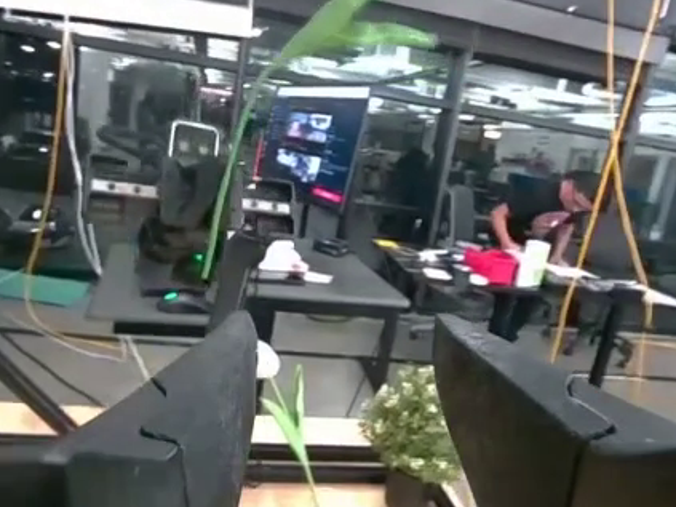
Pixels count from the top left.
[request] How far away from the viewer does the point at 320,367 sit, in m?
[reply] 3.103 m, roughly.
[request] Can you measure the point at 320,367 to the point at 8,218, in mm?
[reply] Close to 2271 mm.
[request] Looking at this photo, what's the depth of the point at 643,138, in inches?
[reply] It's 168.2 in away.
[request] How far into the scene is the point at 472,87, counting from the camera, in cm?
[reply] I'd say 363.9 cm.
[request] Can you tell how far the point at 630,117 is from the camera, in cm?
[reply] About 421.2 cm.
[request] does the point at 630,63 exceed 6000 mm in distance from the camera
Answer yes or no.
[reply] no
